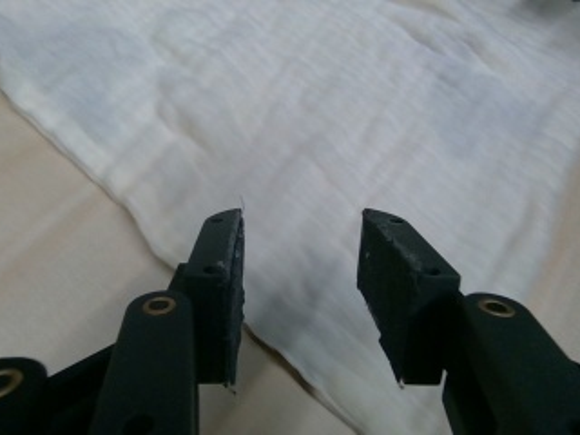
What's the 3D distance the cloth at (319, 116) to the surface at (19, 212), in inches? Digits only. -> 5.1
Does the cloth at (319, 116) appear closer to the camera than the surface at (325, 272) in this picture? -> no
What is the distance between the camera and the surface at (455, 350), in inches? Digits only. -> 2.9
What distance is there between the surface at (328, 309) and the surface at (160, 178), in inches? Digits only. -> 3.3
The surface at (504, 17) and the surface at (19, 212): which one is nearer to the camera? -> surface at (19, 212)
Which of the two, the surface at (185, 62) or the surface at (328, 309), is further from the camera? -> surface at (185, 62)
